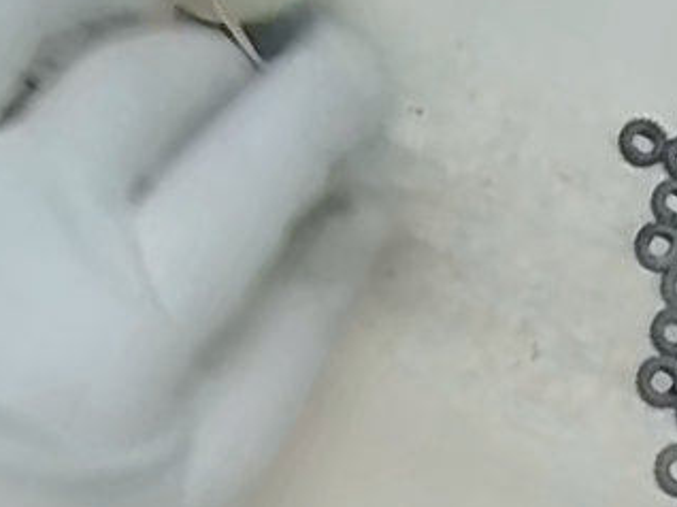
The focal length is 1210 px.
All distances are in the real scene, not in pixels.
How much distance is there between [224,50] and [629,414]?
11.0 centimetres

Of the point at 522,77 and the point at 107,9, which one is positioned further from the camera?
the point at 522,77

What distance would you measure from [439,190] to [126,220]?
0.09 m

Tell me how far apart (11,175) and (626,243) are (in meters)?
0.13

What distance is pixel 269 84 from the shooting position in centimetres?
21.4

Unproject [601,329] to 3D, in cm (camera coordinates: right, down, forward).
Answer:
(5.5, 1.6, 25.0)

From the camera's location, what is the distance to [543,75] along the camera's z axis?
26.3 cm

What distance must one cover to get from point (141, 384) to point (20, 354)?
1.9 centimetres

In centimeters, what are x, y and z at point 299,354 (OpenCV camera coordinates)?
(-0.7, 1.8, 22.3)

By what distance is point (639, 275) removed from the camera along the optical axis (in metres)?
0.25

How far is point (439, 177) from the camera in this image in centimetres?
25.9

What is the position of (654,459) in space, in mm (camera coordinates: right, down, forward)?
(64, 42, 243)

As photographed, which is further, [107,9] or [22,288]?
[107,9]

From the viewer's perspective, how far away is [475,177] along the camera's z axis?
259mm

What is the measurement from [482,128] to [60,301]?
0.362 ft

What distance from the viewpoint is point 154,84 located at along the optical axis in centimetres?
20.5

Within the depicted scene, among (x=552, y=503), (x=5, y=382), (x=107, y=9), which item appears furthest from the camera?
(x=552, y=503)

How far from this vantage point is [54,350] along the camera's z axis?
184 millimetres

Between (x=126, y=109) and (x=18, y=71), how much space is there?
0.058ft

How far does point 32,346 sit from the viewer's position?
18.4 centimetres

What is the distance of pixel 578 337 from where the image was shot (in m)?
0.25

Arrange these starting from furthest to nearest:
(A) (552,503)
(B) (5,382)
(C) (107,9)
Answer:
1. (A) (552,503)
2. (C) (107,9)
3. (B) (5,382)
